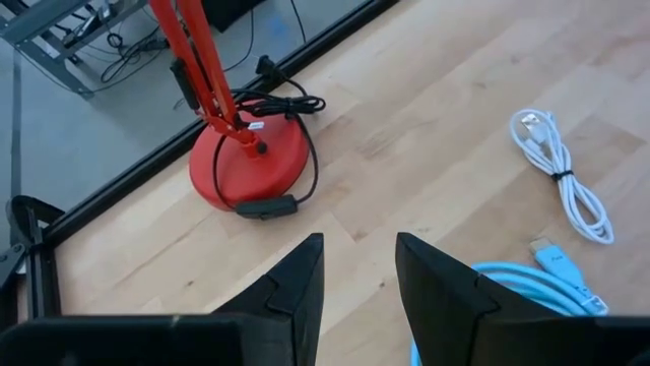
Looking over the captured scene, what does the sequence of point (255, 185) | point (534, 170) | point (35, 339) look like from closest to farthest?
1. point (35, 339)
2. point (534, 170)
3. point (255, 185)

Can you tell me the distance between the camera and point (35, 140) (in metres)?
2.31

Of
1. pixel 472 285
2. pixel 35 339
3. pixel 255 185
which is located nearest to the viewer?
pixel 35 339

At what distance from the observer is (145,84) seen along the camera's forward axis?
2260mm

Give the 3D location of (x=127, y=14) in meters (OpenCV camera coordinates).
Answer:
(-1.455, -1.246, 2.364)

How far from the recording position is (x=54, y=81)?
268.9cm

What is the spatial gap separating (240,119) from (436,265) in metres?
0.29

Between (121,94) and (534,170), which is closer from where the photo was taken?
(534,170)

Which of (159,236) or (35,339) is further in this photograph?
(159,236)

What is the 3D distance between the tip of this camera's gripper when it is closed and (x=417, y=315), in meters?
0.03

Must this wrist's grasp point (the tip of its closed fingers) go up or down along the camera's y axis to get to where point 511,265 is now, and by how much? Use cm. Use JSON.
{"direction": "down", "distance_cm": 4.3}

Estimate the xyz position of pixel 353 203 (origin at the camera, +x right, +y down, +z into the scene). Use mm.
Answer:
(27, 18, 337)

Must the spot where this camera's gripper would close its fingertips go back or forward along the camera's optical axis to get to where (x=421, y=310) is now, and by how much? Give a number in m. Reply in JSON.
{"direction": "back", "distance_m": 0.026}

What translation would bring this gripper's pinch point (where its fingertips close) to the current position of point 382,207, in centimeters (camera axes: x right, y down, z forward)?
(4.4, 0.2, 21.6)

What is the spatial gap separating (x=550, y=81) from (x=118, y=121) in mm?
2427

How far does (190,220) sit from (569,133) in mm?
409

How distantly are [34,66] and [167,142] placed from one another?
11.992ft

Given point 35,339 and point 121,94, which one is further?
point 121,94

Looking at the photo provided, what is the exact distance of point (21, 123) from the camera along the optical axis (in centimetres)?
248.8

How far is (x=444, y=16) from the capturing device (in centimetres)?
43.7

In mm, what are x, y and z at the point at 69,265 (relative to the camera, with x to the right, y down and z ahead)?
(-323, 99, 406)

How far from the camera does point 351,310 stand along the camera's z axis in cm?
28.6

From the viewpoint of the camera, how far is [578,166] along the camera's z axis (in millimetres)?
292

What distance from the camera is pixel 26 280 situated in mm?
391

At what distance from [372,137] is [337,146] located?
0.133 ft

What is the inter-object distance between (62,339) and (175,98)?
231.9 cm

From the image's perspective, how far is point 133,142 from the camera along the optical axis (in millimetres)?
1978
